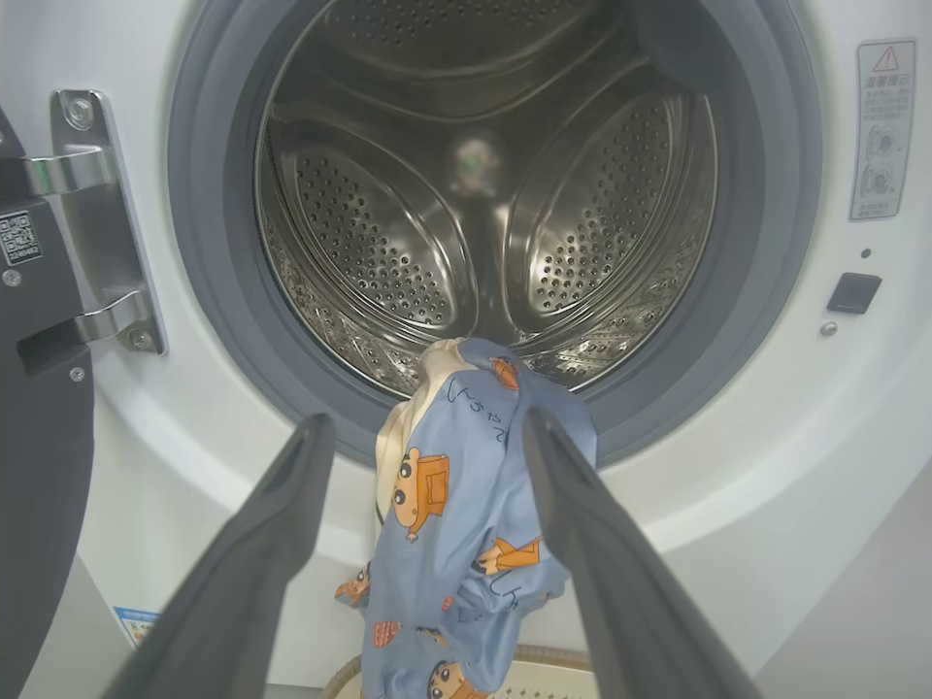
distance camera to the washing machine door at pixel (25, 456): 0.225 meters
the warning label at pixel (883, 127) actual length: 0.083 meters
